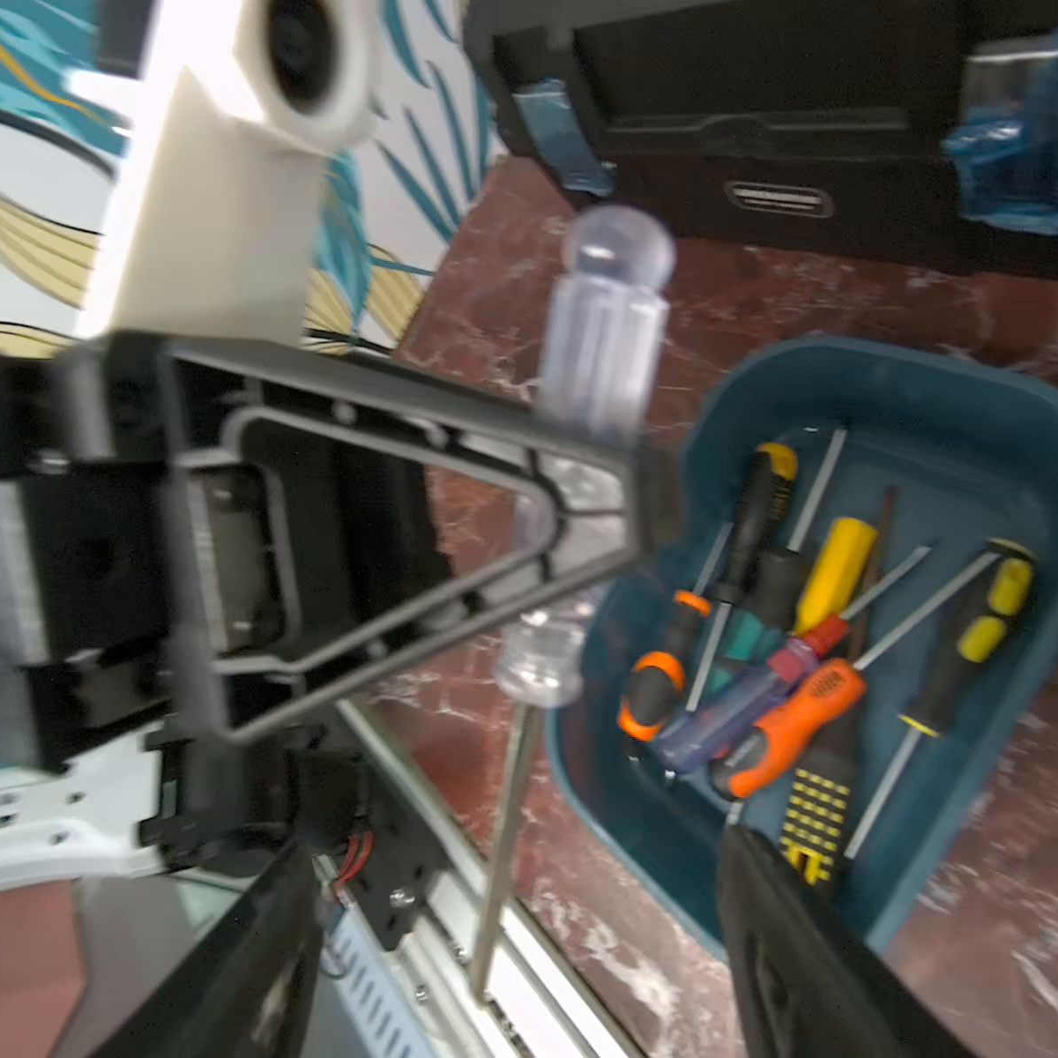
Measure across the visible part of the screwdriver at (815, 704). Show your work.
Actual size ≈ 15.3 cm
Edges: (720, 793), (970, 563)
Size in pixels = √((970 - 720)² + (793 - 563)²) = 340 px
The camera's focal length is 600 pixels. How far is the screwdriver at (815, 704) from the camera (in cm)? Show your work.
Distance from the camera = focal length × actual size / size in pixels = 600 × 15.3 / 340 = 27.0 cm
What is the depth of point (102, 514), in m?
0.097
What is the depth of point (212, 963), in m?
0.067
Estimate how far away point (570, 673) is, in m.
0.102
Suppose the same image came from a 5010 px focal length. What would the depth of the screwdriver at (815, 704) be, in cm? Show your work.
Distance from the camera = focal length × actual size / size in pixels = 5010 × 15.3 / 340 = 225.4 cm
